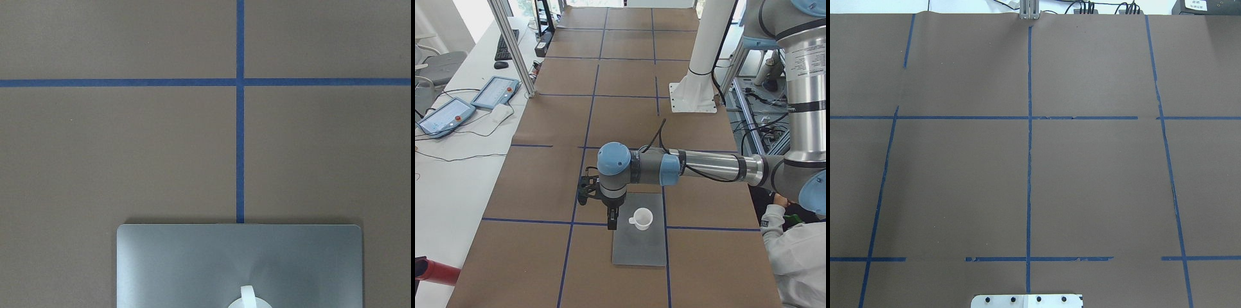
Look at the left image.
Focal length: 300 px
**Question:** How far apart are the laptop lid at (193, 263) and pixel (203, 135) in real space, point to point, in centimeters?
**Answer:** 15.7 centimeters

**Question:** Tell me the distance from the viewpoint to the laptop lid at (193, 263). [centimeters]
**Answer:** Estimated at 36.2 centimeters.

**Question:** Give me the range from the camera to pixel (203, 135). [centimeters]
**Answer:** Around 37.8 centimeters.

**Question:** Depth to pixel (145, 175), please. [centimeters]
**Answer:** I'd say 37.9 centimeters.

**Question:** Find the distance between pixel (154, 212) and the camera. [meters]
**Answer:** Somewhere near 0.377 meters.

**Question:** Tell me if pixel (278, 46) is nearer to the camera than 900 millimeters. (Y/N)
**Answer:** Y

